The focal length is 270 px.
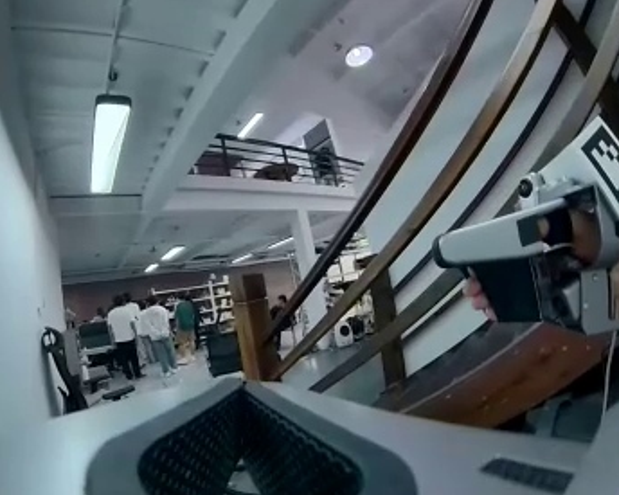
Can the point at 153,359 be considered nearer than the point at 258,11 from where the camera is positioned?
No

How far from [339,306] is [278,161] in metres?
4.407

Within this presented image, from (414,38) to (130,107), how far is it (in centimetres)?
497.8

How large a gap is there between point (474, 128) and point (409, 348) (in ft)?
7.107

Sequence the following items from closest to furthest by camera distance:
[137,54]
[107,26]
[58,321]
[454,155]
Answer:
[454,155]
[107,26]
[137,54]
[58,321]

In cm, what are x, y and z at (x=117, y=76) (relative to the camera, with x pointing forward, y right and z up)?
(123.0, -111.2, 108.9)

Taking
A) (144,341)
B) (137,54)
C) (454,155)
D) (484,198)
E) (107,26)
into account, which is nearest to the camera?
(454,155)

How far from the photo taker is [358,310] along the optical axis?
4.817 m

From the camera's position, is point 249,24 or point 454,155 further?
point 249,24

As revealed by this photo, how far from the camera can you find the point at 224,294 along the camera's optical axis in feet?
17.328

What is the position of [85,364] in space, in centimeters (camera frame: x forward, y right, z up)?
(225.8, -248.1, -138.3)

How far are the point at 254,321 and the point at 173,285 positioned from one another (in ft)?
14.664

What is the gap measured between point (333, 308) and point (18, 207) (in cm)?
189.6

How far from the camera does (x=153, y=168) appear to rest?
246.3 centimetres

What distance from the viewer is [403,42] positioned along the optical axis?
414.7cm

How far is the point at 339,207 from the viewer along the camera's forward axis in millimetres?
5501

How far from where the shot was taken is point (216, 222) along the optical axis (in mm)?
4701

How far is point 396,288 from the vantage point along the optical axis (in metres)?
2.481

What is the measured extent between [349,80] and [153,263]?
5.265 m

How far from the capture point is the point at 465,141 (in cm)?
71.3

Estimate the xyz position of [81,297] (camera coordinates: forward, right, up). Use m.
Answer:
(4.220, -4.568, -1.059)

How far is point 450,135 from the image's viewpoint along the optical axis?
212.6 cm

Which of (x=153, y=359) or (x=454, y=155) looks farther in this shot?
(x=153, y=359)
